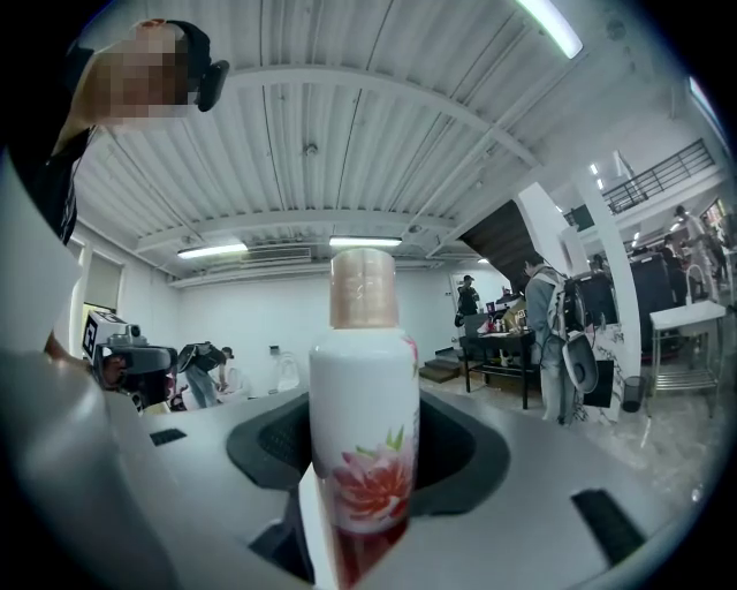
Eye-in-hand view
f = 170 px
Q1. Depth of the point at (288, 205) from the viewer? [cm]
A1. 202.5 cm

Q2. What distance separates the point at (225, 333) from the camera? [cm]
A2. 284.8 cm

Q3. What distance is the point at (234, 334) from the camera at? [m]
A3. 2.906 m

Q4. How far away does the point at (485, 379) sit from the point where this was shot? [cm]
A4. 235.2 cm

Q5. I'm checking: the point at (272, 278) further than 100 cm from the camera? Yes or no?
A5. yes

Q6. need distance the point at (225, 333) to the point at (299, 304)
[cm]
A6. 168.5 cm

